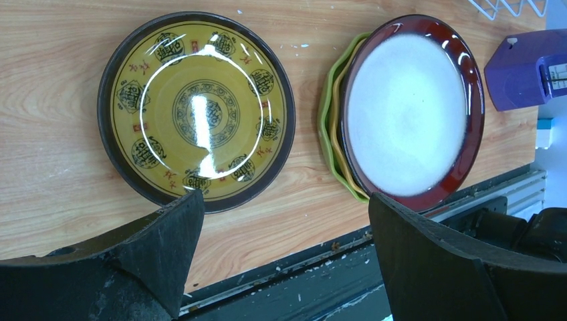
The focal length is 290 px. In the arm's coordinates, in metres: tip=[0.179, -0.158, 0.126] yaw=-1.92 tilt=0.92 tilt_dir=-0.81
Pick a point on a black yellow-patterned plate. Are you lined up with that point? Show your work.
Black yellow-patterned plate: at (197, 112)
Spot straight below the gripper: (220, 173)
Gap right in the image: about -0.018 m
Gap up in the image: about 0.050 m
Image right, in the arm's axes = (cos(yaw), sin(yaw)) = (cos(-1.92), sin(-1.92)) = (-0.342, -0.940)
Image up, in the arm's axes = (-sin(yaw), cos(yaw)) = (0.940, -0.342)
Move = gap right * image right + gap up * image up = -0.018 * (-0.342, -0.940) + 0.050 * (0.940, -0.342) = (0.053, 0.000) m
Target = tip + move = (0.179, -0.158) + (0.053, 0.000) = (0.232, -0.158) m
Length of the move = sqrt(0.053^2 + 0.000^2) = 0.053 m
Lined up (within 0.02 m)? 0.053 >= 0.02, so no
